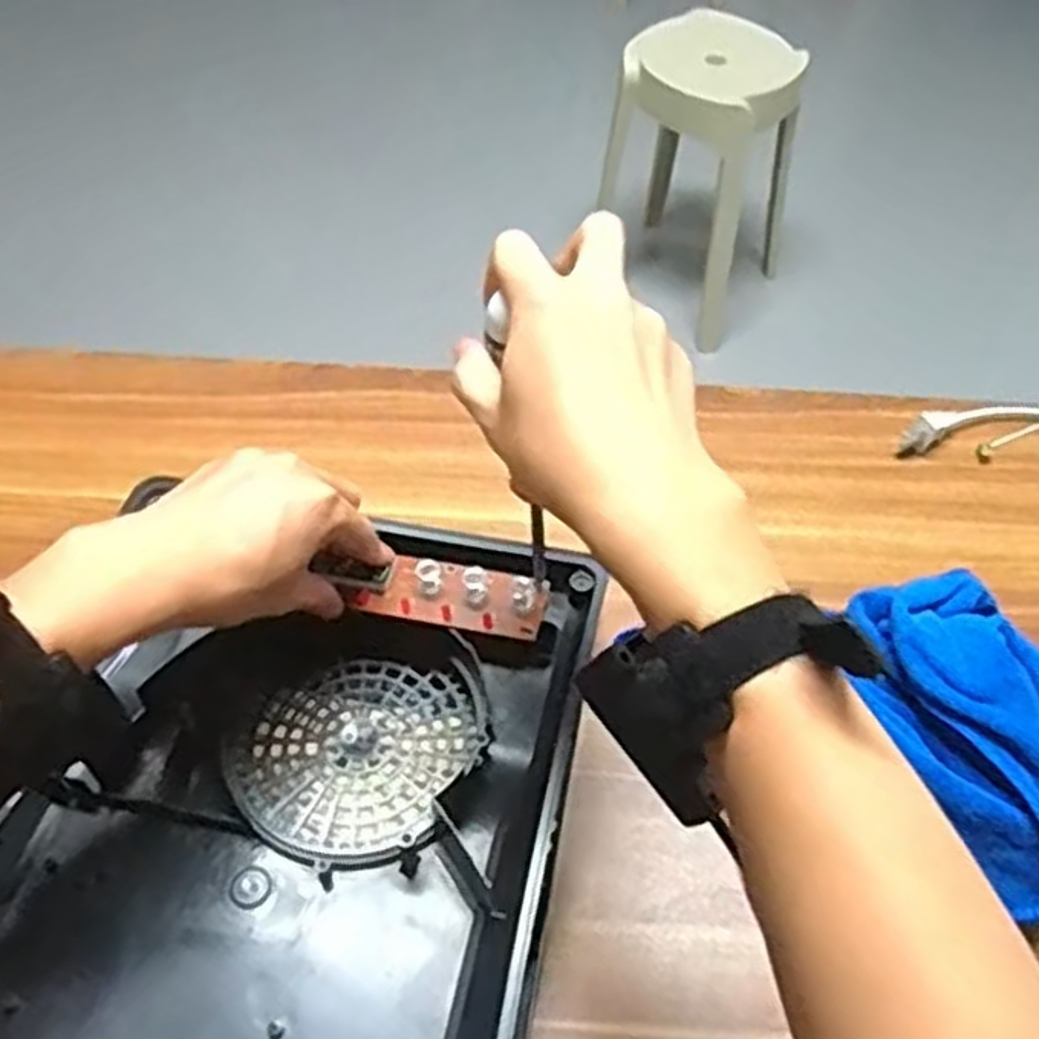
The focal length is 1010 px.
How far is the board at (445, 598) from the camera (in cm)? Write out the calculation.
Edge pixels: (345, 587), (542, 621)
Physical size ~ 10.6 cm
Size in pixels = sqrt((542 - 345)**2 + (621 - 587)**2) = 200 px
Distance from the camera = focal length * physical size / size in pixels = 1010 * 10.6 / 200 = 53.5 cm
